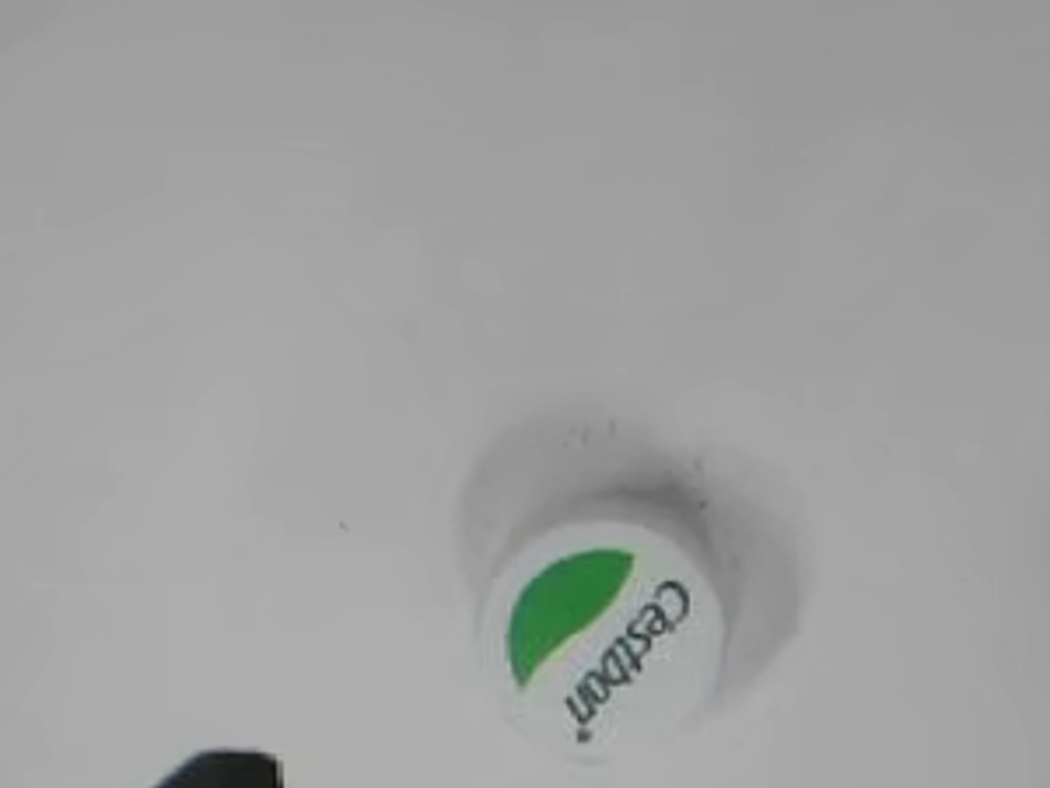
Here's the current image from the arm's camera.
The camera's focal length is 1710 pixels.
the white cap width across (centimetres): 3
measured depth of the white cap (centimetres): 21
